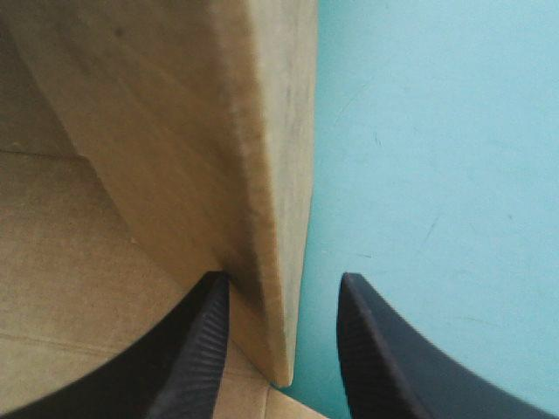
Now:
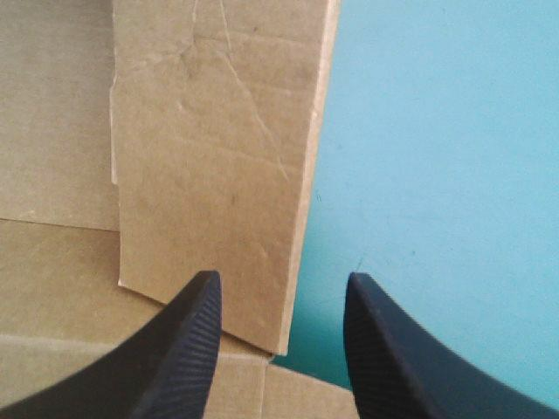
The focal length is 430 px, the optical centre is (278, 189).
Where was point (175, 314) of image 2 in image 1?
on the gripper
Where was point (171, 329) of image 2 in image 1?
on the gripper
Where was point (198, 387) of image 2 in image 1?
on the gripper
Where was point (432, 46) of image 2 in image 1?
out of view
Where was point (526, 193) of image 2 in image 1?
out of view
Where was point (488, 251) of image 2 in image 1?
out of view
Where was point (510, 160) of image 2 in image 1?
out of view
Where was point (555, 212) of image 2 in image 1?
out of view
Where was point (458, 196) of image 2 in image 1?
out of view
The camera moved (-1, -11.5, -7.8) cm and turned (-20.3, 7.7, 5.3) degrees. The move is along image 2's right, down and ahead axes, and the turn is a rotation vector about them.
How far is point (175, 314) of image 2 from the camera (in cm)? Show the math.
Same point in image 1: it moves with the camera, so can't triangulate
Depth ≈ 9.2 cm
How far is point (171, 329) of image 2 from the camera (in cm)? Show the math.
Same point in image 1: it moves with the camera, so can't triangulate
Depth ≈ 8.6 cm
